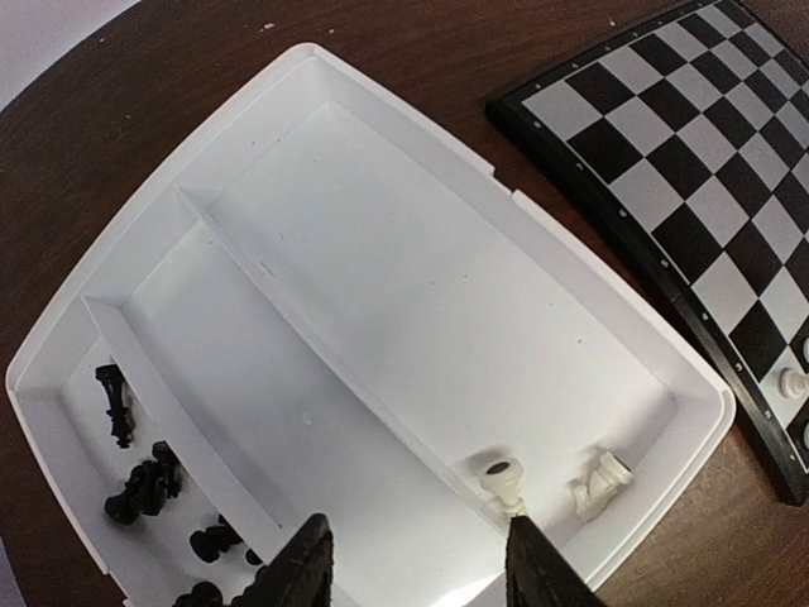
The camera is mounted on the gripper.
Which way is the white tray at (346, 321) from the fingertips, left or right, and how far?
Answer:
Left by 3.5 centimetres
Find the offset of the divider at (259, 277) from the fingertip point, expressed in the gripper frame.
Answer:
Left by 8.0 centimetres; up by 2.1 centimetres; forward by 12.8 centimetres
Which way is the board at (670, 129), left or right of the gripper jaws?
Answer:
Right
How far do you have to raise or lower the gripper, in its own frame, to point straight at the board?
Answer:
Up by 10.2 centimetres
